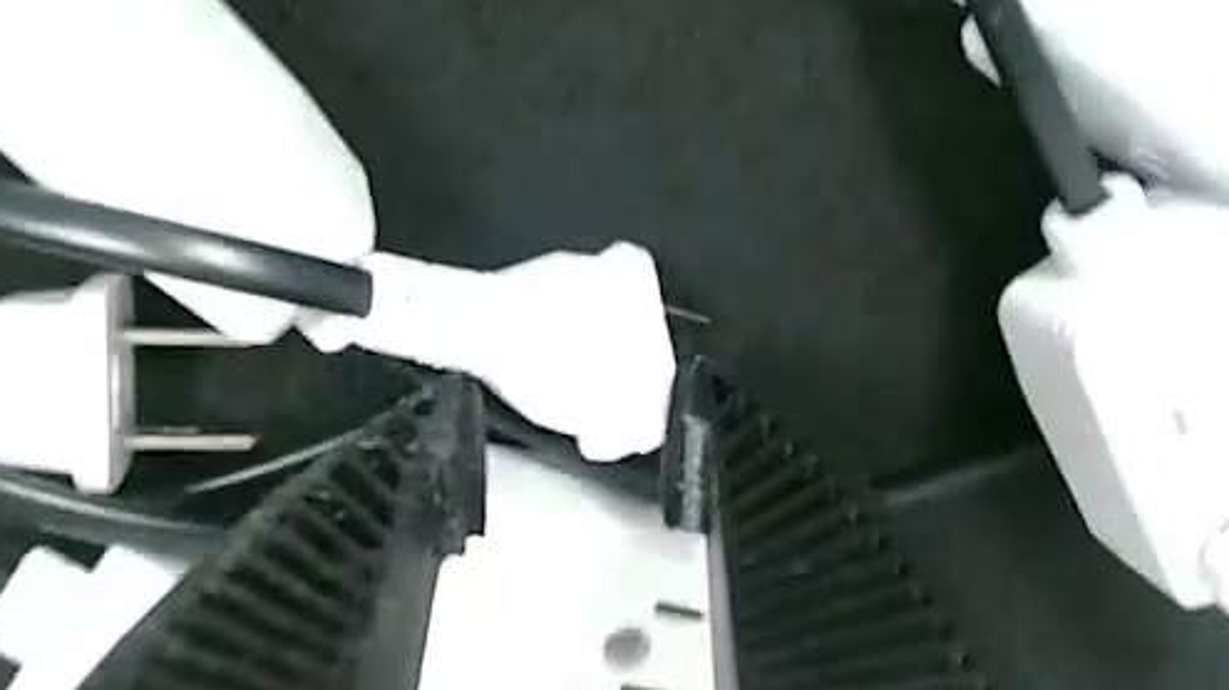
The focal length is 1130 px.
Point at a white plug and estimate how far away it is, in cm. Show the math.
Location: (21, 376)
Edges: (0, 300), (31, 468)
Span in pixels = sqrt((31 - 0)**2 + (468 - 300)**2) = 171 px
Physical span ~ 2.1 cm
Depth = focal length * physical span / span in pixels = 1130 * 2.1 / 171 = 13.9 cm
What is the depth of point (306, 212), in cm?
12.1
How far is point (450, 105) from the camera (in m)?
0.14
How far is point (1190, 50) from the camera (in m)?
0.13
